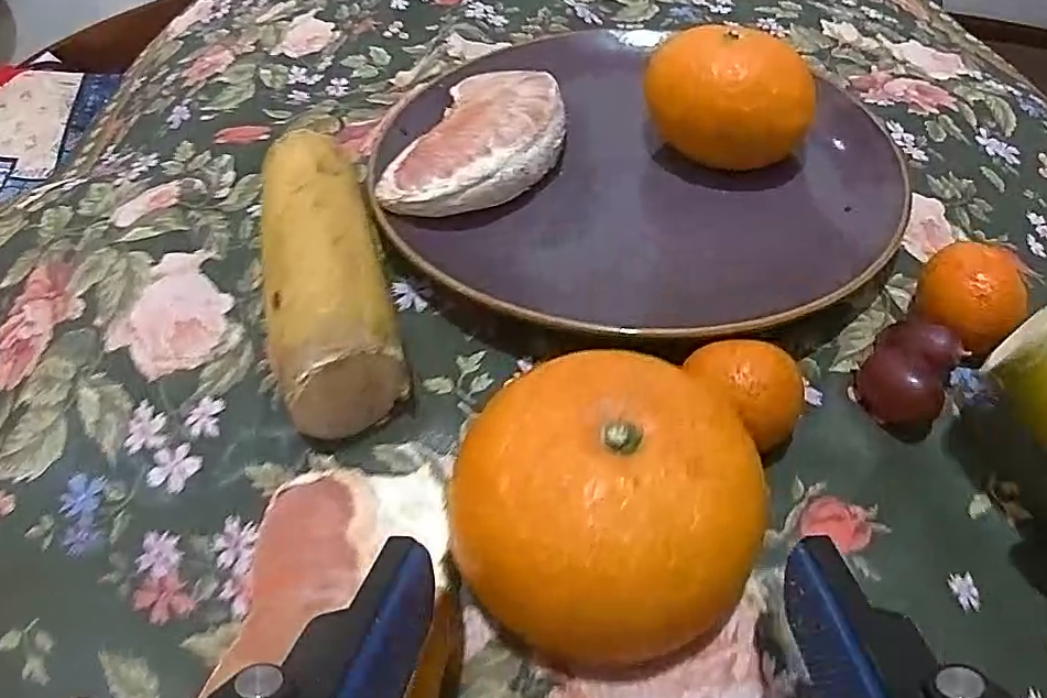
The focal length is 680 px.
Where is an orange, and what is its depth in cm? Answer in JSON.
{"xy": [608, 489], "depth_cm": 11.9}
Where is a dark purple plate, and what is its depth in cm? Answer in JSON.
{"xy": [632, 240], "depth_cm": 22.2}
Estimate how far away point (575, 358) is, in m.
0.141
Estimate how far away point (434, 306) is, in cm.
20.1
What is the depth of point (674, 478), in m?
0.122
